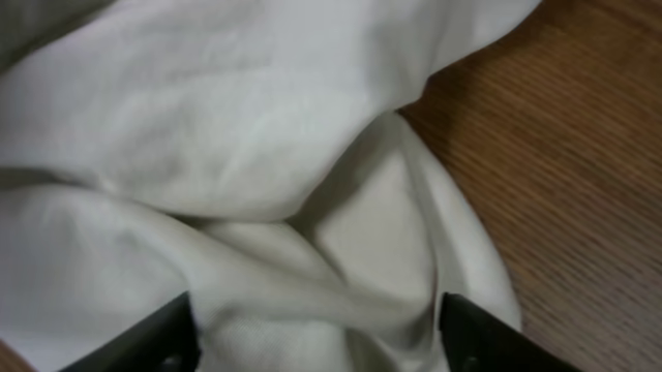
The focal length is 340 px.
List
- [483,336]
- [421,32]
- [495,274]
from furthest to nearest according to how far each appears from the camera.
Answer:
1. [495,274]
2. [421,32]
3. [483,336]

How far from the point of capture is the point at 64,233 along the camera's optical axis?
106 millimetres

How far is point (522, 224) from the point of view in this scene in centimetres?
12.1

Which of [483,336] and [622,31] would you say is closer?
[483,336]

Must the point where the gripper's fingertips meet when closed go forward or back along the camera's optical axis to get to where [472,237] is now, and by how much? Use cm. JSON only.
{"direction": "forward", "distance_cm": 2.2}

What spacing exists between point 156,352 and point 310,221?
0.058 metres

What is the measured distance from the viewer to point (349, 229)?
0.365 feet

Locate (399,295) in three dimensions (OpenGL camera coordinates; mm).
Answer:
(22, -34, -104)

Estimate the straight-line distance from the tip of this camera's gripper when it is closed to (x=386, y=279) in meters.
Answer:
0.022

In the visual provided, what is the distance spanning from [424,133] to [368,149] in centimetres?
2.7

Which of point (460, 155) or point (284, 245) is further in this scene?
point (460, 155)

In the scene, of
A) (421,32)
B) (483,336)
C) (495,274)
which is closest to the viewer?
(483,336)

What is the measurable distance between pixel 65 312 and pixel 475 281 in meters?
0.139

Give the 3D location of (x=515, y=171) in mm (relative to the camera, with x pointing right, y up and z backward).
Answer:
(68, 5, -120)

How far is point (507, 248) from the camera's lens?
0.404 ft

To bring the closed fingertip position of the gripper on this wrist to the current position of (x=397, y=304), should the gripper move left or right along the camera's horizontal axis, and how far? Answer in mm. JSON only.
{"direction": "right", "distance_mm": 22}

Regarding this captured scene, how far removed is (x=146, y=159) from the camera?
0.326ft

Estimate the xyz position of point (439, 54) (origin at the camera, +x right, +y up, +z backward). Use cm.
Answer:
(3.8, 4.5, -11.4)

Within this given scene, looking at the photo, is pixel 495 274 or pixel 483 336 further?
pixel 495 274

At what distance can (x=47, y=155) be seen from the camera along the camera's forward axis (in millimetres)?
101

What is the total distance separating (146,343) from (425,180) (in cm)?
9.3

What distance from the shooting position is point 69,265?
0.108m

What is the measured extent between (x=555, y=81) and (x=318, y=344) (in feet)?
0.384

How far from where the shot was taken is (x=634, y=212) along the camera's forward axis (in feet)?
0.373

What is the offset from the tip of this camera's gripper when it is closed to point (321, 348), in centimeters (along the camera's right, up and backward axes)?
(-0.2, -1.0, 0.3)

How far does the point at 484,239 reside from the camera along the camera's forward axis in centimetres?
11.9

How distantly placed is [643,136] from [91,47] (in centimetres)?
17.8
